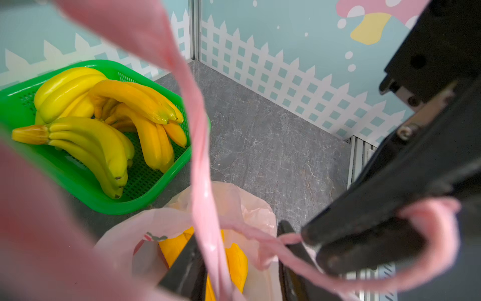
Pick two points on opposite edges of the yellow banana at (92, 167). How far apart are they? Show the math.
Real span ≈ 15.6 cm
Endpoints: (60, 139), (121, 193)
Span in pixels = √((121 − 60)² + (193 − 139)²) = 81 px
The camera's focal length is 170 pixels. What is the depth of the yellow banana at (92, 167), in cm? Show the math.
Depth = focal length × real span / span in pixels = 170 × 15.6 / 81 = 32.7 cm
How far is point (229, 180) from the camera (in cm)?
42.4
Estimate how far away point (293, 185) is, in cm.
45.5
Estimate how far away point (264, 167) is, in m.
0.47
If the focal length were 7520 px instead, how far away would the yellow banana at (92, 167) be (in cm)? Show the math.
Depth = focal length × real span / span in pixels = 7520 × 15.6 / 81 = 1448.3 cm
